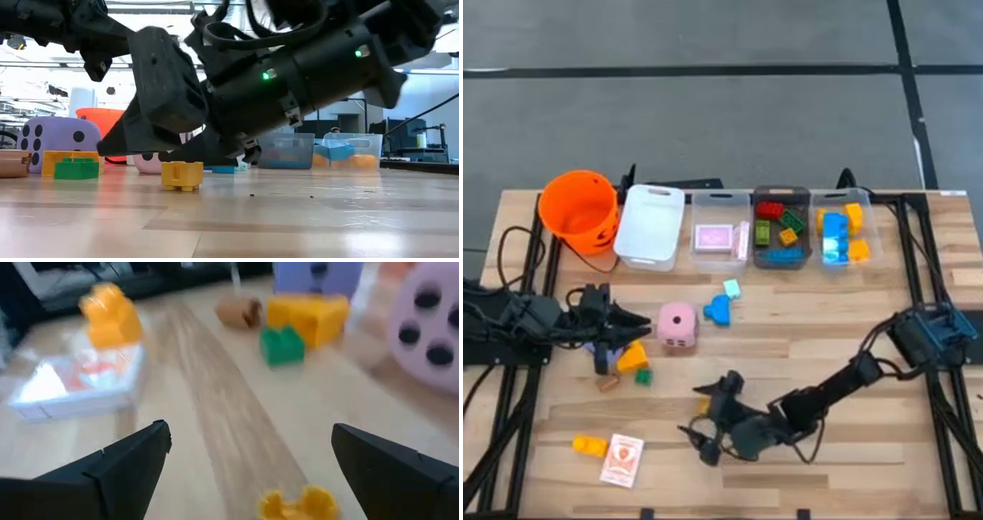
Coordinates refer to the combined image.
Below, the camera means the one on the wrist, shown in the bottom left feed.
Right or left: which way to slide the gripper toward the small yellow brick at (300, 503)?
right

